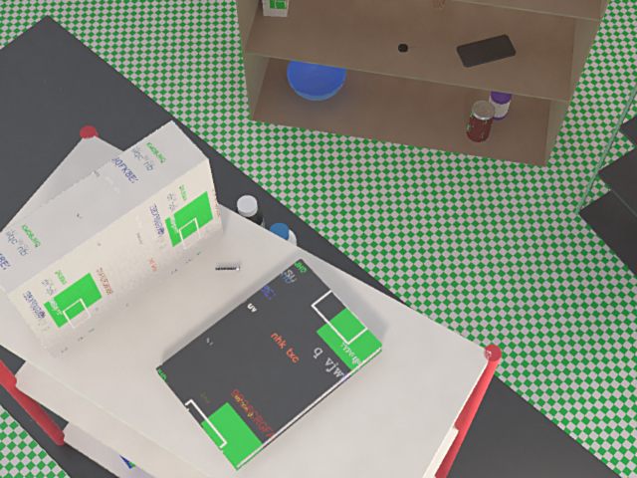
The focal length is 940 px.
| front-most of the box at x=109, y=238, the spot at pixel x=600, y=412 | The box at x=109, y=238 |
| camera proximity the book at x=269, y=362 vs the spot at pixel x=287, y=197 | The book at x=269, y=362 |
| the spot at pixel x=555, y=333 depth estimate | 2.46 m |
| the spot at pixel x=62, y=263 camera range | 0.80 m |
